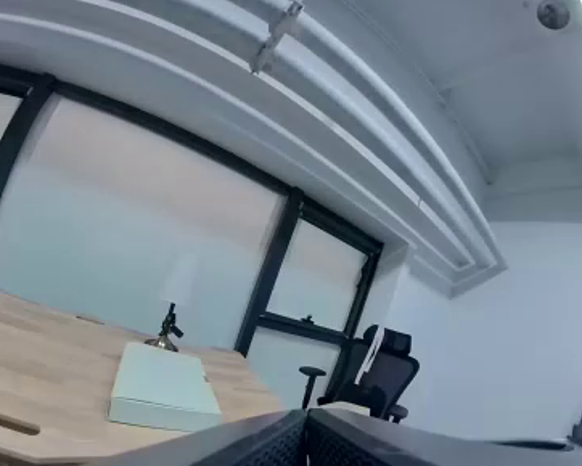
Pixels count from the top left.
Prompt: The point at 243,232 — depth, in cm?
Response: Roughly 149.5 cm.

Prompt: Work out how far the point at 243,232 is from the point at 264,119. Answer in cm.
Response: About 64.4 cm, straight-line.

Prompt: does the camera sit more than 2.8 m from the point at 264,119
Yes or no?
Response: No.

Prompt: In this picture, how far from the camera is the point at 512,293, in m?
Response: Looks like 1.630 m.

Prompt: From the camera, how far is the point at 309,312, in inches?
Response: Around 64.7 in.

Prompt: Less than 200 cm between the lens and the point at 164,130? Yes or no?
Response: Yes.

